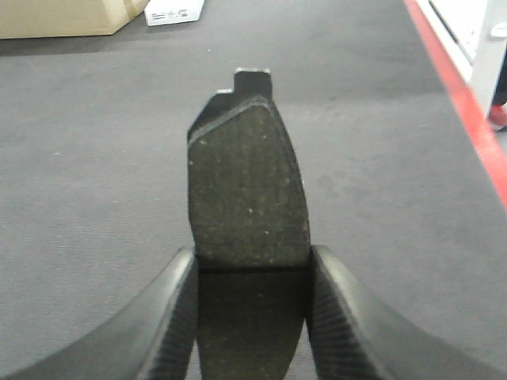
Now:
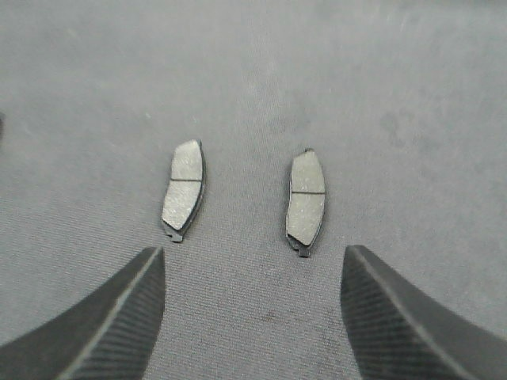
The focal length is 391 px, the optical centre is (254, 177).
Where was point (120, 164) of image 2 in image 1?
[84, 241]
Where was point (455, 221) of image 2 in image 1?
[394, 247]
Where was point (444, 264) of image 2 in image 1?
[390, 284]
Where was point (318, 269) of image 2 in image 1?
hidden
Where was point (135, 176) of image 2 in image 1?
[96, 250]
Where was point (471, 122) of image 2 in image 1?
[395, 174]
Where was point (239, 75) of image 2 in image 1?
hidden
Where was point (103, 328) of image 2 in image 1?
on the gripper
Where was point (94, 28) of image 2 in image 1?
[74, 148]
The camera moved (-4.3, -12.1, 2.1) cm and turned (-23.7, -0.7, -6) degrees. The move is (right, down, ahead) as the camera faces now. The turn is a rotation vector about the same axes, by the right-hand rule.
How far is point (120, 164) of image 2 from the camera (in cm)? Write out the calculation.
Same point in image 1: (84, 241)
Lens distortion: small
With the camera's turn undone = (84, 241) rotated by (23.7, 0.7, 6) degrees = (88, 58)
Shift in y = 58 − 164 = -106 px
Pixels from centre = 58 − 177 = -119 px
Depth = (focal length × move down − pixels from centre × move ahead) ÷ shift = (391 × (-12.1) − (-119) × 2.1) ÷ (-106) = (-4731.1 − (-249.9)) ÷ (-106) = -4481.2 ÷ (-106) = 42.3 cm
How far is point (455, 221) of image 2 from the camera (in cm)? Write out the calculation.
Same point in image 1: (394, 247)
Lens distortion: small
With the camera's turn undone = (394, 247) rotated by (23.7, 0.7, 6) degrees = (401, 98)
Shift in y = 98 − 221 = -123 px
Pixels from centre = 98 − 177 = -79 px
Depth = (focal length × move down − pixels from centre × move ahead) ÷ shift = (391 × (-12.1) − (-79) × 2.1) ÷ (-123) = (-4731.1 − (-165.9)) ÷ (-123) = -4565.2 ÷ (-123) = 37.1 cm
